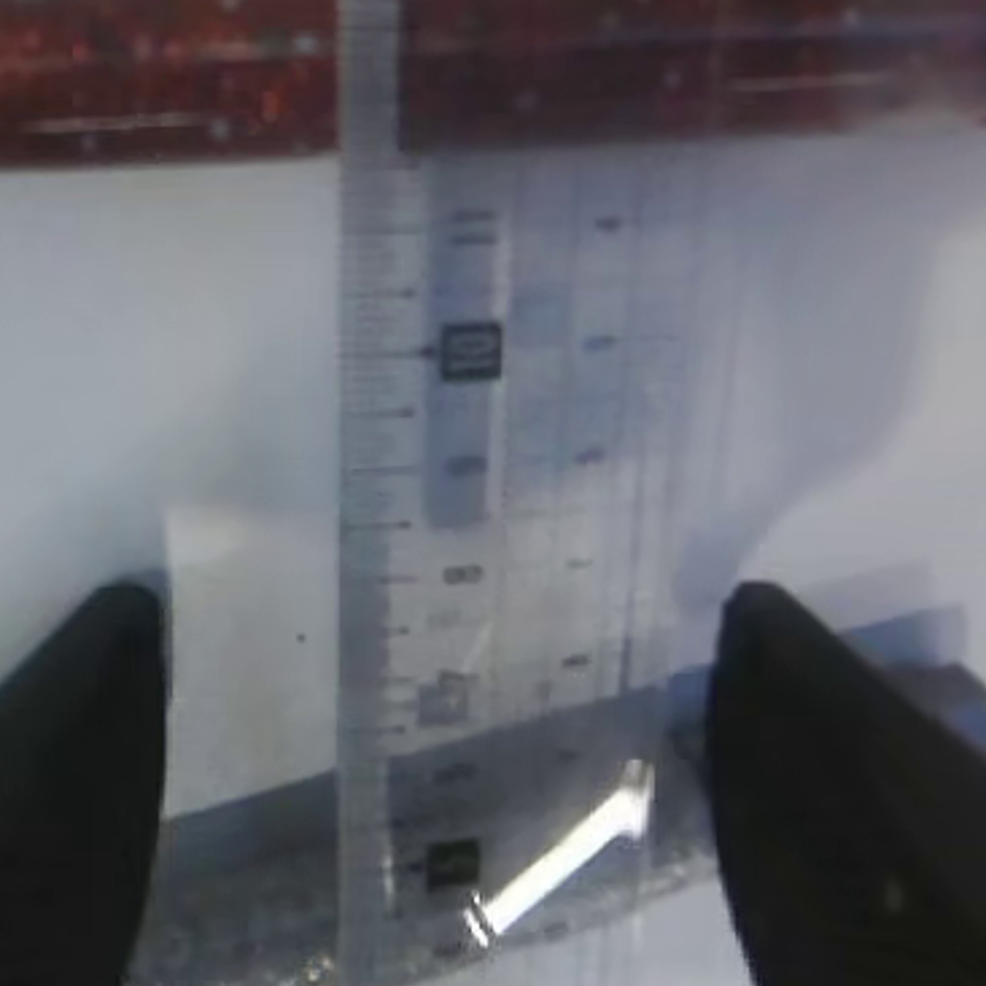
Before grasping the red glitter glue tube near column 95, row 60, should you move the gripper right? No
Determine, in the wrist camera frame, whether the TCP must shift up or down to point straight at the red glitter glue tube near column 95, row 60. up
